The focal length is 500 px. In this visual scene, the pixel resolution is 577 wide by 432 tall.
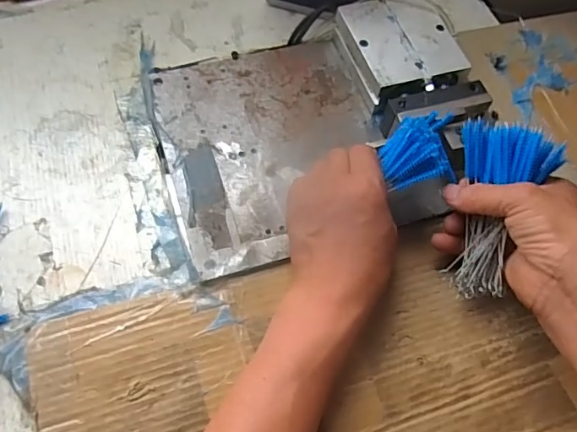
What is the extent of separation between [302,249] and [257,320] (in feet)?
0.23

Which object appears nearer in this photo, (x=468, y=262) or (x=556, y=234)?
(x=556, y=234)

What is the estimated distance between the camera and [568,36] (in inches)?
22.75

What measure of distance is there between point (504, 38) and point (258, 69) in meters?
0.28

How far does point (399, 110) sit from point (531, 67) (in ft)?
0.66

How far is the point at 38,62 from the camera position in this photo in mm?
506

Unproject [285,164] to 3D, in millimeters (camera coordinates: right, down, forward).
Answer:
(-2, -48, 458)

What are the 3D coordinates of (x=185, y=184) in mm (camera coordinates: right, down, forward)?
(-90, -28, 438)

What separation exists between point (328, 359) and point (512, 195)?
0.560 ft

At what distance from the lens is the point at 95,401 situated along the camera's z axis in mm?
355

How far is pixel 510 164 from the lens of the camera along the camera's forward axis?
14.58 inches

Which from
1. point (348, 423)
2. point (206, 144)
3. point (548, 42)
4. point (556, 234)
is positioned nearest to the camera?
point (556, 234)

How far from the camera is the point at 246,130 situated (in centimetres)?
47.1

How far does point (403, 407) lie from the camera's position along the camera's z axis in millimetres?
366

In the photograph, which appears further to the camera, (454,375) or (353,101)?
(353,101)

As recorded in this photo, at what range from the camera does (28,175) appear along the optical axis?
0.45 meters

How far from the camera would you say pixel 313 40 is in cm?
53.9

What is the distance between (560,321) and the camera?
329mm

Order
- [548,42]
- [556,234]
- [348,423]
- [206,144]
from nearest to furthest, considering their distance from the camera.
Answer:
[556,234], [348,423], [206,144], [548,42]

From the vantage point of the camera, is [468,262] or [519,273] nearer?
[519,273]

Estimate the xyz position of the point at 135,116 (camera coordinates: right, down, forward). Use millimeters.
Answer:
(-147, -96, 482)

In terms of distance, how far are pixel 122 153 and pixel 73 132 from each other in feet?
0.17

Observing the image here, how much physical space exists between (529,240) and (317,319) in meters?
0.15
